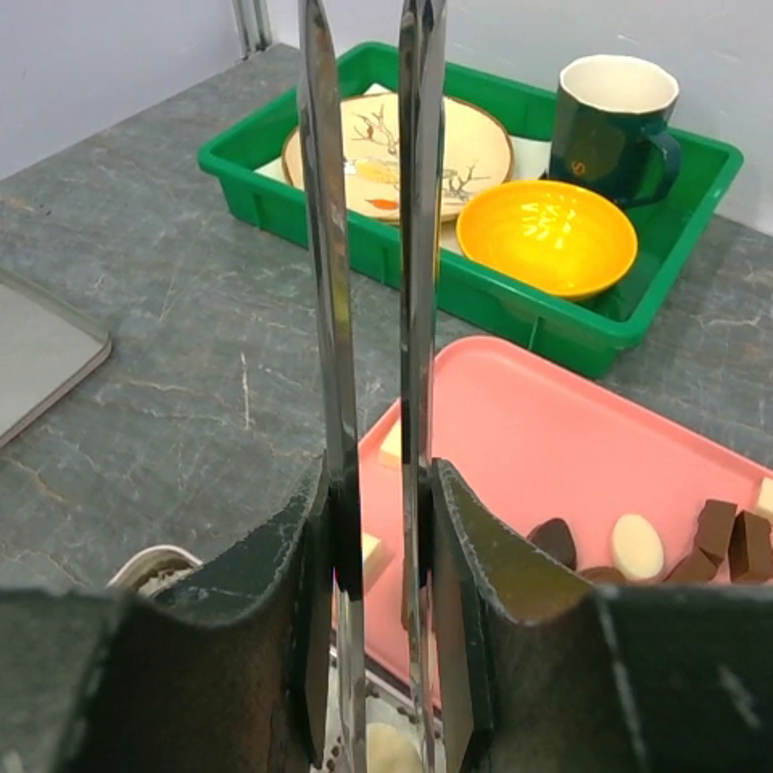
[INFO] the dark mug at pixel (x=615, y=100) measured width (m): 0.08
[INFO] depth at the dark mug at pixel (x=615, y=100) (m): 0.47
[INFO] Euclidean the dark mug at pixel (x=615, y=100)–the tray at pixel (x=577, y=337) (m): 0.20
